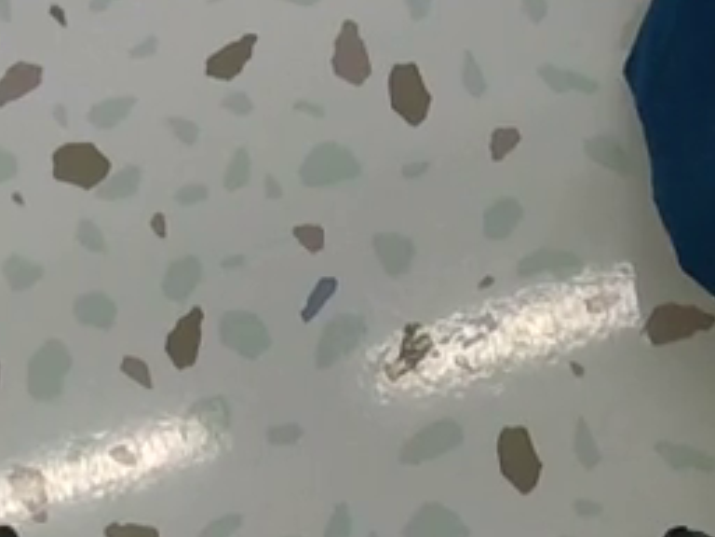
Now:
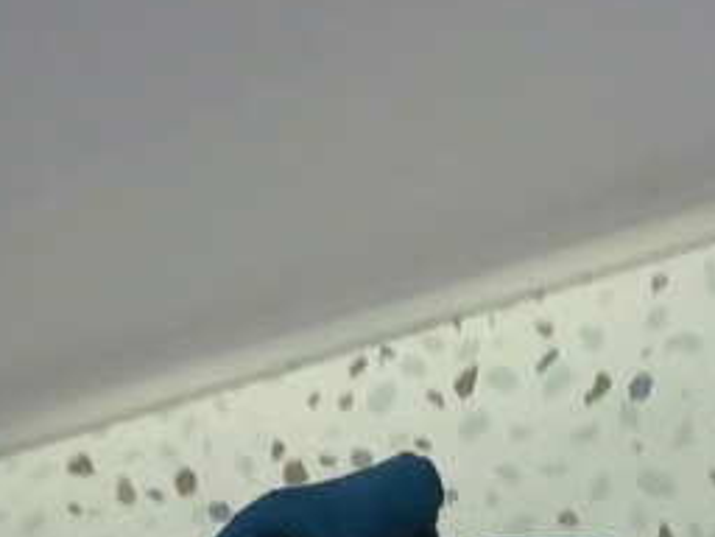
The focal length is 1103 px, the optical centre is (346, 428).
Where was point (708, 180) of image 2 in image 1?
out of view
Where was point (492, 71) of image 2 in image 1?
out of view
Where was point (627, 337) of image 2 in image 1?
out of view
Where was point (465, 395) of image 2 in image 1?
out of view
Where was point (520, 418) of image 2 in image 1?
out of view
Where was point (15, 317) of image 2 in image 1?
out of view
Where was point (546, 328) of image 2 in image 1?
out of view
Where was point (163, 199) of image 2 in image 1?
out of view
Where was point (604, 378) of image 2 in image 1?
out of view
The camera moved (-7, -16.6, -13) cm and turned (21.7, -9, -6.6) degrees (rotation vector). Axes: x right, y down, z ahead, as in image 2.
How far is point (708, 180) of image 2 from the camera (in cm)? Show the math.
In image 1: out of view, so can't triangulate
Depth by eye: about 61.0 cm
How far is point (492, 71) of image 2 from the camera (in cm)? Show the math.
In image 1: out of view, so can't triangulate
Depth by eye: about 52.2 cm
